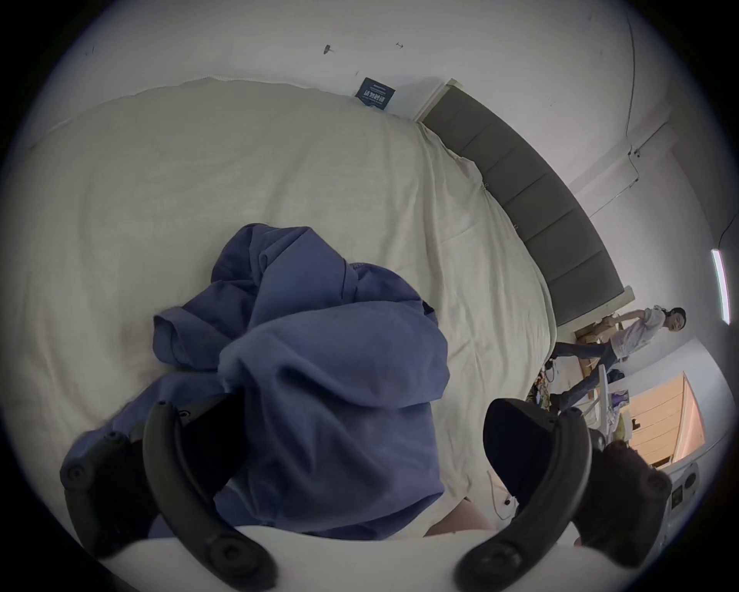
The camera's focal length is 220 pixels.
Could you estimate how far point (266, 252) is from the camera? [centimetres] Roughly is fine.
14 centimetres from the camera.
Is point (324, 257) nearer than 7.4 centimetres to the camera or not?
No
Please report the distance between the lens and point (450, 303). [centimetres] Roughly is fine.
That's 33 centimetres.
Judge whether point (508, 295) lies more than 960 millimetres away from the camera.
No
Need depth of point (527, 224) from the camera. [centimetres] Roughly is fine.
About 62 centimetres from the camera.
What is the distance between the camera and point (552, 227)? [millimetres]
548 millimetres.
